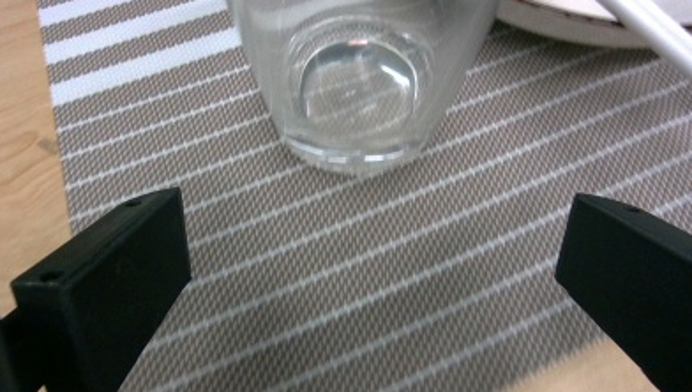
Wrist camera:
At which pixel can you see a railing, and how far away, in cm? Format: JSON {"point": null, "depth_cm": null}
